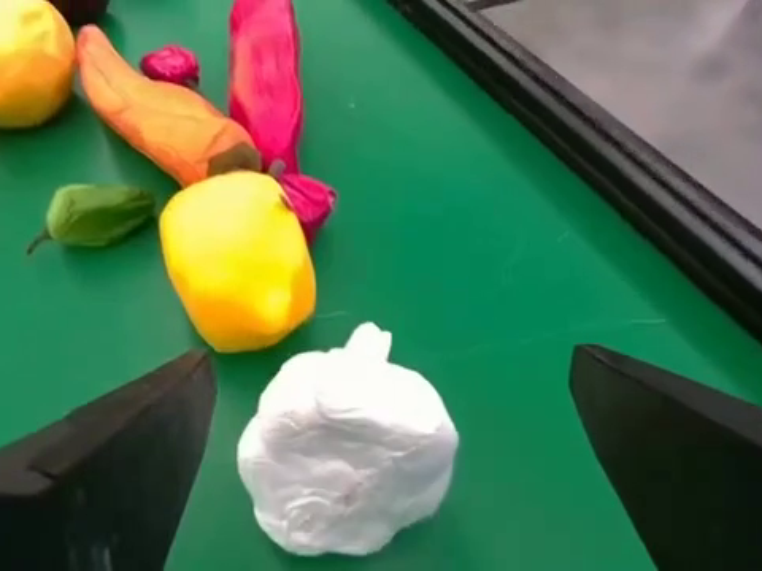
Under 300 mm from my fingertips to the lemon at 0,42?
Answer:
Yep
